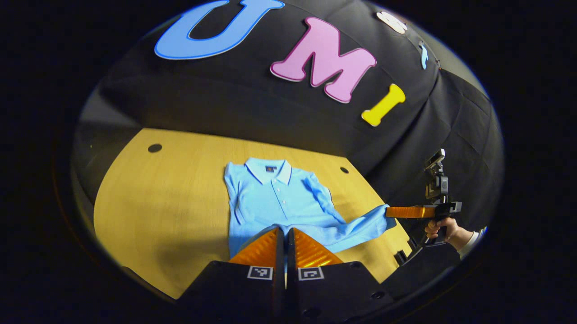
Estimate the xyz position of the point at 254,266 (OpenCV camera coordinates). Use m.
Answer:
(-0.021, 0.070, 0.064)

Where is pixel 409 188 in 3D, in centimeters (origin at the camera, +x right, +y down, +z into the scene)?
(81.5, 19.7, 70.7)

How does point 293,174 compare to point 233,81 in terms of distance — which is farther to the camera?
point 293,174

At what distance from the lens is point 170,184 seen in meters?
0.285

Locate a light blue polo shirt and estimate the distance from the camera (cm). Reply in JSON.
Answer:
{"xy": [274, 198], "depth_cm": 39.5}

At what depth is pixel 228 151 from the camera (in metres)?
0.490

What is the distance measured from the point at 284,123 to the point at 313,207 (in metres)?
0.350

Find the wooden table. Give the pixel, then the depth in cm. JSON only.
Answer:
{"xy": [171, 189], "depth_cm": 27.5}

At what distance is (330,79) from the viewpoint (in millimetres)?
390

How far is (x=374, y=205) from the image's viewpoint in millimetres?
548

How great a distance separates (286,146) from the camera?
649mm

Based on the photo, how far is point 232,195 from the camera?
1.125 ft

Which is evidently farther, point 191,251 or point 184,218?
point 184,218

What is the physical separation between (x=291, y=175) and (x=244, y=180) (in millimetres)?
170

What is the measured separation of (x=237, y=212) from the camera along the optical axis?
0.294 metres

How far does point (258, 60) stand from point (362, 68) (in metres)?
0.357

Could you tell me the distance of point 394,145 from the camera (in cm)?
78.5

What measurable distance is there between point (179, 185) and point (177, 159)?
0.391 ft

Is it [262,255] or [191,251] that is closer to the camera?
[262,255]
